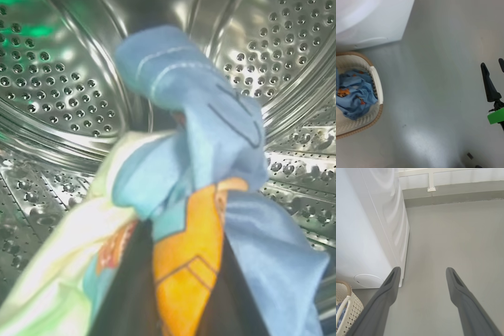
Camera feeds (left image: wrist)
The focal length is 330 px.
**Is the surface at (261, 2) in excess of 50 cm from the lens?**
no

